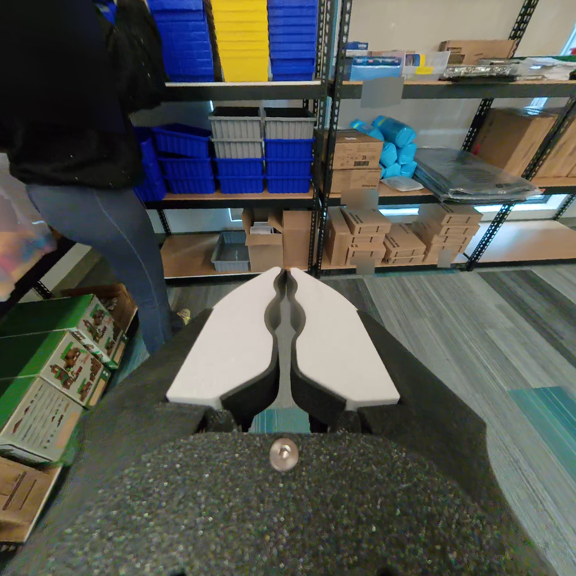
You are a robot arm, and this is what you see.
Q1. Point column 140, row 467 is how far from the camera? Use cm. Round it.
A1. approximately 5 cm

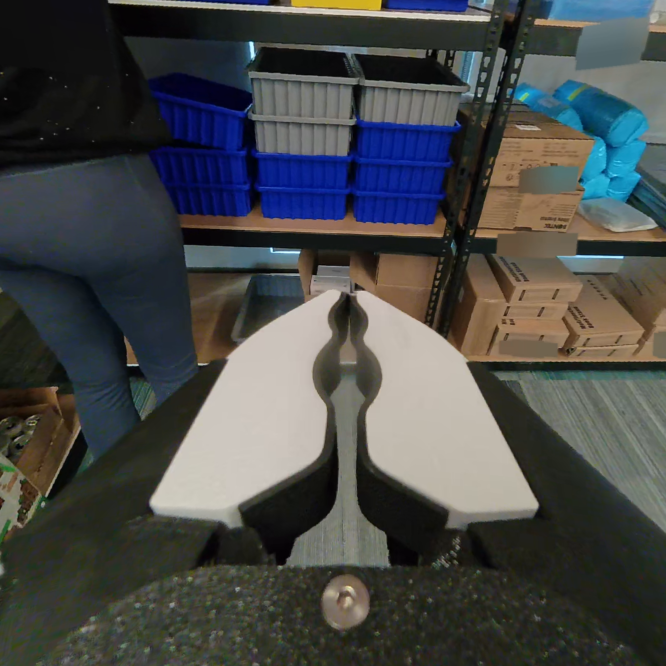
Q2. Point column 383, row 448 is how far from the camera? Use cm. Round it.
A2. approximately 7 cm

